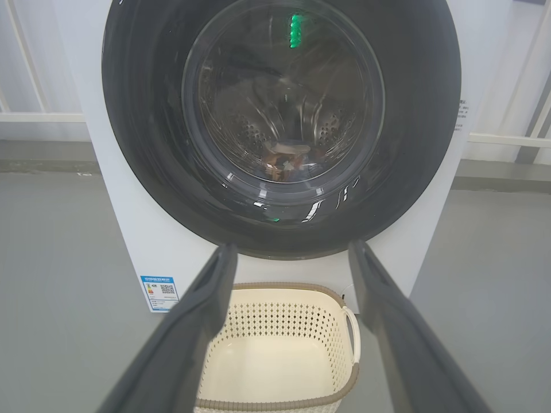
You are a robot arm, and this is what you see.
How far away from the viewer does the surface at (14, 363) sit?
The camera sees the surface at (14, 363) at a depth of 21.9 in.
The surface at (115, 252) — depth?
In camera coordinates, the surface at (115, 252) has a depth of 31.4 in.
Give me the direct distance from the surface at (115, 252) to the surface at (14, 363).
The actual distance between the surface at (115, 252) and the surface at (14, 363) is close to 12.2 in.
